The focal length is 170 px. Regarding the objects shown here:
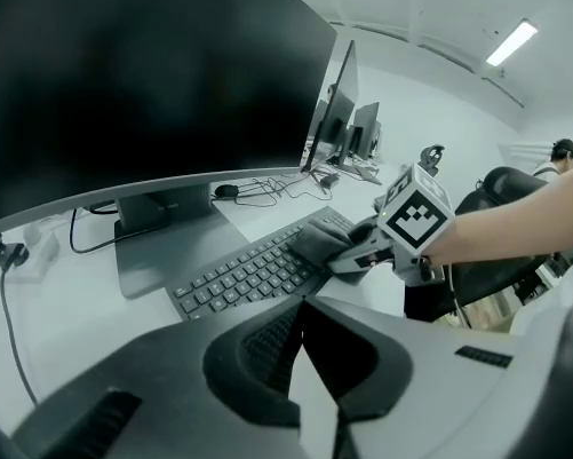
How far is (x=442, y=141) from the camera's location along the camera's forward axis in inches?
83.60

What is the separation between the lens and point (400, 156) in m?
2.65

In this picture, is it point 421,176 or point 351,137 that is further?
point 351,137

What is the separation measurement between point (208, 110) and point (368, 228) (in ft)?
0.96

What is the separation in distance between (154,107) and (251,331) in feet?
0.77

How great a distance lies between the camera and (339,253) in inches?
10.29

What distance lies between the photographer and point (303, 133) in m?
0.33

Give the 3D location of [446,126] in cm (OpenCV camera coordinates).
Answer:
(279.4, -176.0, 197.3)

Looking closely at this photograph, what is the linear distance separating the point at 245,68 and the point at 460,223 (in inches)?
13.80

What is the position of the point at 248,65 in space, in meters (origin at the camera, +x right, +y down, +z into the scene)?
(-0.057, -0.223, 0.177)

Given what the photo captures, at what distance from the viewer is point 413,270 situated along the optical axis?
19.2 centimetres

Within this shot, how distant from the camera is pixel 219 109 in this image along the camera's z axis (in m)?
0.20

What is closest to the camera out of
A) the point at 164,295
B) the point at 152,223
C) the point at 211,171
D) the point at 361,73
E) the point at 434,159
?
the point at 164,295

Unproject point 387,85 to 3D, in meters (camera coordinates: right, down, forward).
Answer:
(1.851, -2.675, 2.258)

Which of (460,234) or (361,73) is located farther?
(361,73)

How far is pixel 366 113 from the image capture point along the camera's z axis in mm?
823

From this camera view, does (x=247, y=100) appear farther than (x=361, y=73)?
No

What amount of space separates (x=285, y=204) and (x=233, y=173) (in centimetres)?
23.0

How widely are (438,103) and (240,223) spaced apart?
3.80 metres

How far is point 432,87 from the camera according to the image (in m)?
1.81

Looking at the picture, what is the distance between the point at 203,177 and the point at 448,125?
3.81 metres

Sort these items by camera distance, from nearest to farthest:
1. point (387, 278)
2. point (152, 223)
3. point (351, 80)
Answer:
point (152, 223)
point (387, 278)
point (351, 80)

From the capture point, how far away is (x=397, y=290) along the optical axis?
298 millimetres
